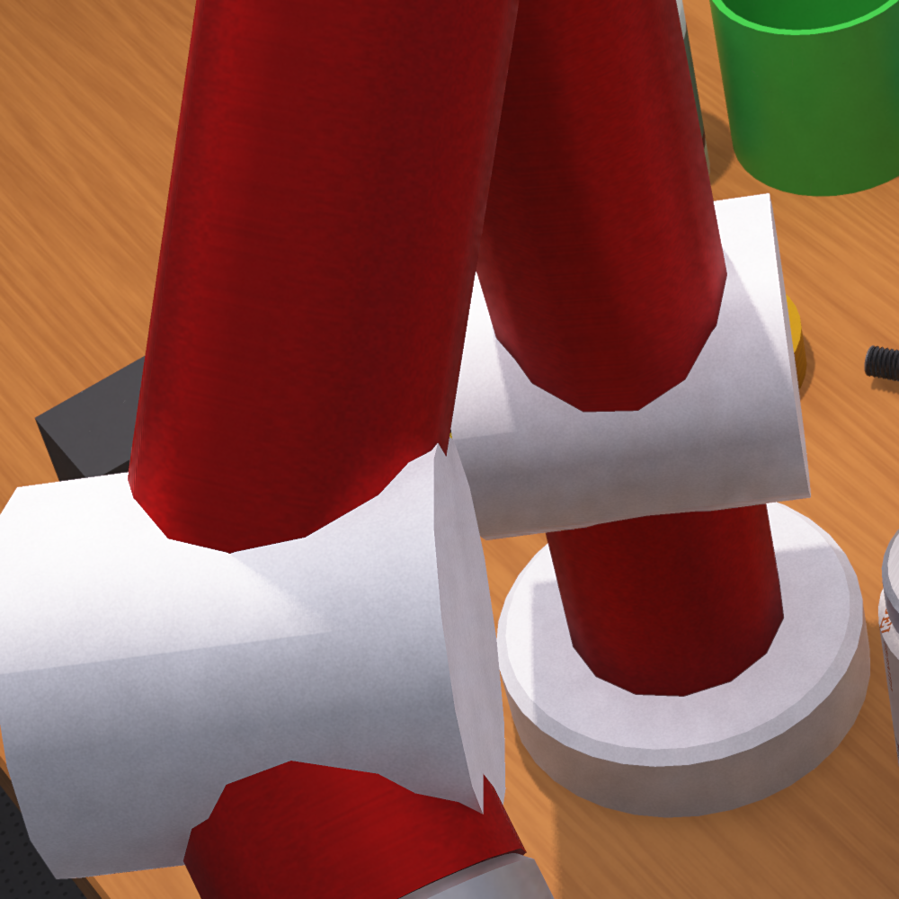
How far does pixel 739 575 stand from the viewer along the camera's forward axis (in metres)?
1.036

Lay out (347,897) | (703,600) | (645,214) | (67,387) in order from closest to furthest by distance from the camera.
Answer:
(347,897) < (645,214) < (703,600) < (67,387)

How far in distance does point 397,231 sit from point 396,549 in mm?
71

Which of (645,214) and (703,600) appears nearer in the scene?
(645,214)

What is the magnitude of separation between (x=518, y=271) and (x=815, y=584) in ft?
0.741

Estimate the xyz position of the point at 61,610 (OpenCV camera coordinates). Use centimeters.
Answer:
(-8.8, 3.7, 72.7)

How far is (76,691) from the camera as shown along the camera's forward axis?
2.373 feet

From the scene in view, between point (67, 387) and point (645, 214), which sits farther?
point (67, 387)

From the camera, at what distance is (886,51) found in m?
1.234

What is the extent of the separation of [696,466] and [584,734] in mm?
129

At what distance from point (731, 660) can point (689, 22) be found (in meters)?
0.405

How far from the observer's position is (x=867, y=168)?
126.8 cm

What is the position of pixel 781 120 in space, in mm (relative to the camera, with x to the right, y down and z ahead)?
(130, -129, 1256)

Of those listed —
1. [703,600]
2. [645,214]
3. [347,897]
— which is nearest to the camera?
[347,897]

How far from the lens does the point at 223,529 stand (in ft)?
2.380

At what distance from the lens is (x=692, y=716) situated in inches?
41.52

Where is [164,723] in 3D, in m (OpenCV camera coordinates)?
(-0.064, 0.062, 0.722)

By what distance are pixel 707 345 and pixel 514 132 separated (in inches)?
5.30

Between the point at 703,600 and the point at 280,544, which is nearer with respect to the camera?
the point at 280,544

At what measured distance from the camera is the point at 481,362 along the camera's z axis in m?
0.965

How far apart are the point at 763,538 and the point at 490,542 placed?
0.159 m

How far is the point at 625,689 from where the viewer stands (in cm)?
106.7

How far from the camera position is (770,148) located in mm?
1271
